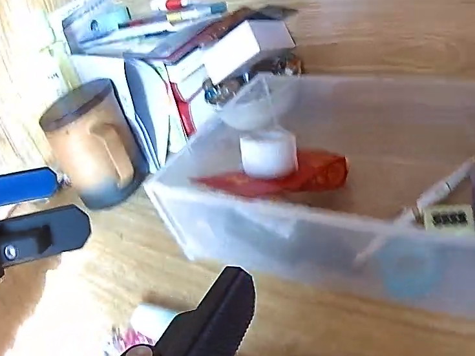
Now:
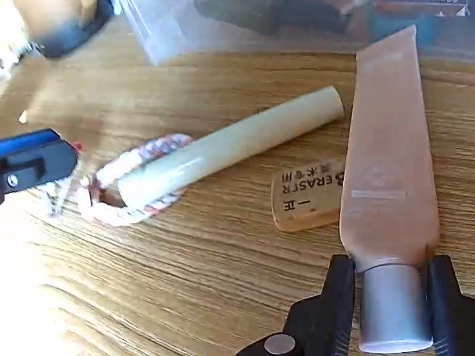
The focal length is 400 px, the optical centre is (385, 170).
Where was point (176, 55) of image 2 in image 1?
[208, 257]
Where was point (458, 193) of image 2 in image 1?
out of view
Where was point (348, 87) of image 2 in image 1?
[359, 331]
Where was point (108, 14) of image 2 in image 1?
[145, 173]
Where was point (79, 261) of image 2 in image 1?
out of view
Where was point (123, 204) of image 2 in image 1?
out of view
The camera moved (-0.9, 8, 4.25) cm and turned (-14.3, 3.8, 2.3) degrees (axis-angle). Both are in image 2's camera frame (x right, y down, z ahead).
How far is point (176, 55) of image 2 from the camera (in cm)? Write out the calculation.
Match in image 1: (208, 257)
Lens distortion: too large to triangulate
Estimated depth: about 23.6 cm
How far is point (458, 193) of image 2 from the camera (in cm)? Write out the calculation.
Match in image 1: out of view, so can't triangulate
Estimated depth: about 15.2 cm
